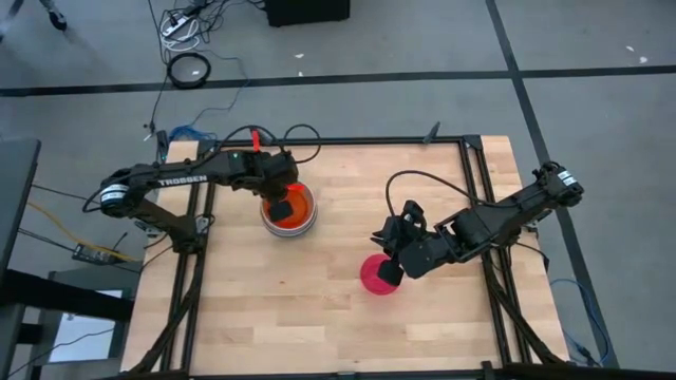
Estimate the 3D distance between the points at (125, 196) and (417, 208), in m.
0.597
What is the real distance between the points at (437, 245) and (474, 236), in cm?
6.6
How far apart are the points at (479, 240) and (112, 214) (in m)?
0.710
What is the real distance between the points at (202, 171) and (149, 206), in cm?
19.4
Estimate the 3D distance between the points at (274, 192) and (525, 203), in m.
0.564
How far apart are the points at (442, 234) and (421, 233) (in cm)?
6.6
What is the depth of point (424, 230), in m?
0.673
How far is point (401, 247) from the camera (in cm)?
66.1
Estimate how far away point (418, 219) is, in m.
0.740
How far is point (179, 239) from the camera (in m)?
0.896
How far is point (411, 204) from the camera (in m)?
0.730
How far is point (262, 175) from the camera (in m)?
0.742
